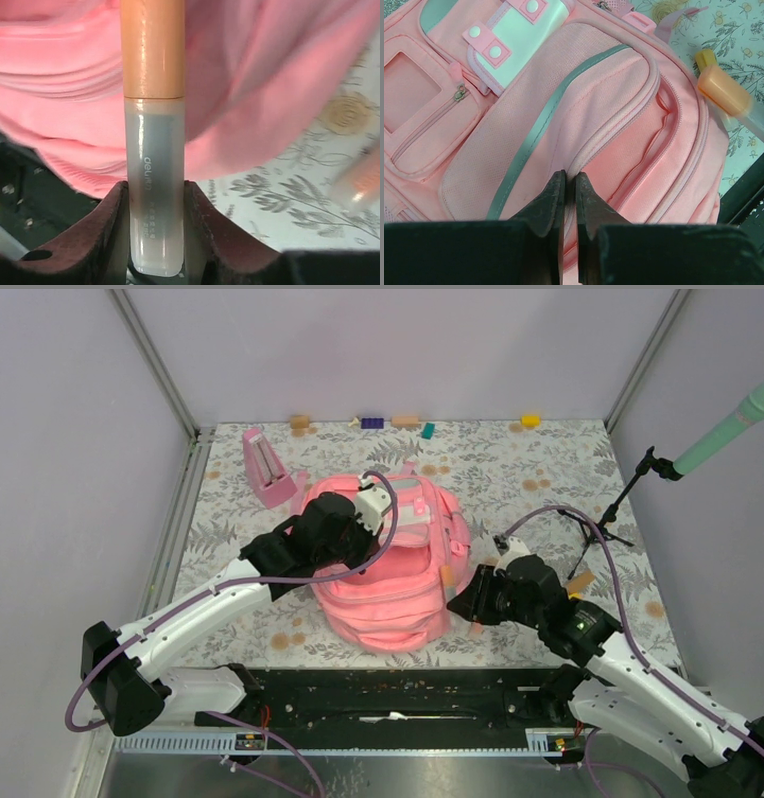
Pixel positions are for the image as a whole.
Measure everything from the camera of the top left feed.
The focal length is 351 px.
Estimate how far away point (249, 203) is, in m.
0.28
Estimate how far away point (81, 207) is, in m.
0.40
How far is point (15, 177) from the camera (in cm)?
46.8
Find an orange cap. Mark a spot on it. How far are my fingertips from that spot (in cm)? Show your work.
Where the fingertips would meet: at (156, 187), depth ~ 14.9 cm
Orange cap: at (153, 43), depth ~ 12.3 cm
Ahead = object depth - fingertip depth = 12.3 - 14.9 = -2.6 cm
Right of the fingertips ~ -0.1 cm
Down from the fingertips ~ -5.4 cm
Distance = sqrt(ahead**2 + right**2 + down**2) = sqrt((-2.6)**2 + (-0.1)**2 + (-5.4)**2) = 6.0 cm
